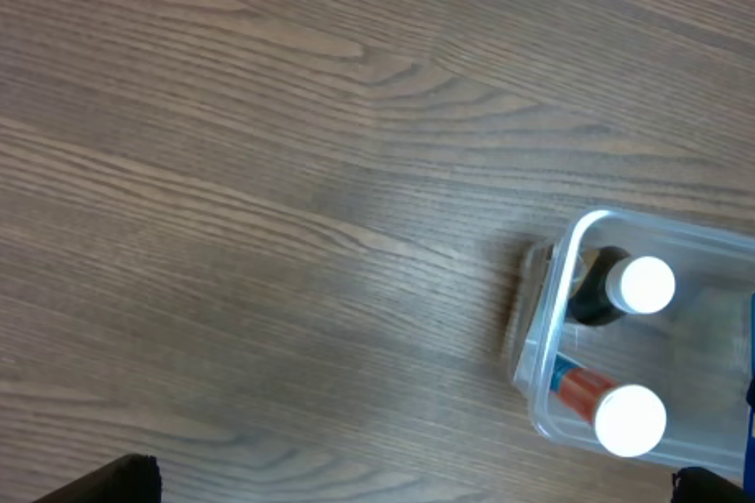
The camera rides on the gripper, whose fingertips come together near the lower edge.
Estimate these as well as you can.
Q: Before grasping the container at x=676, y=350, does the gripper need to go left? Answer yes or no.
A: No
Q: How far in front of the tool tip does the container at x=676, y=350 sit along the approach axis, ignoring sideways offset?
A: 268 mm
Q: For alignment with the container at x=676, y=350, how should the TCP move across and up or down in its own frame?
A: Right by 196 mm, down by 137 mm
